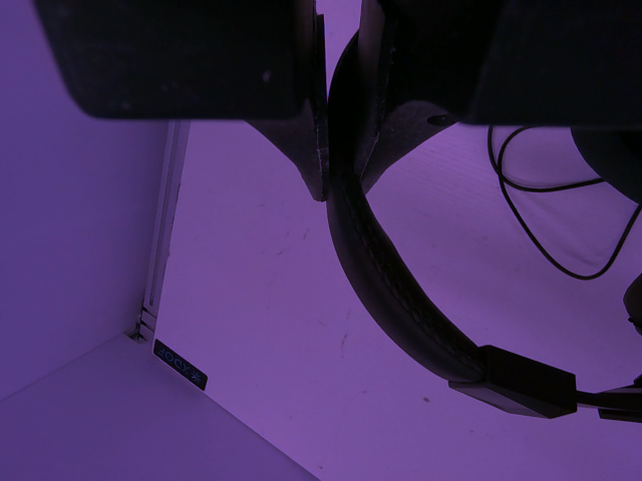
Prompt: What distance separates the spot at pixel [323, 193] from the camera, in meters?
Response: 0.121 m

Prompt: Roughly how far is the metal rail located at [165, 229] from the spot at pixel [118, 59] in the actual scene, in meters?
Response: 0.568 m

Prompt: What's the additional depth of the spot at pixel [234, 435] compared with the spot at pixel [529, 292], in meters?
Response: 0.211 m

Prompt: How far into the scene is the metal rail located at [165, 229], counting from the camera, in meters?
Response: 0.563 m

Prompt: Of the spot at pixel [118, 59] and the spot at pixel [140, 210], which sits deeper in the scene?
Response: the spot at pixel [140, 210]

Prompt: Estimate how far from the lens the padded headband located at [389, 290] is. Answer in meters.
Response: 0.099 m

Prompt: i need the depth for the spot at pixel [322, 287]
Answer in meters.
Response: 0.457 m

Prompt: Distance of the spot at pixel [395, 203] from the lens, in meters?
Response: 0.392 m

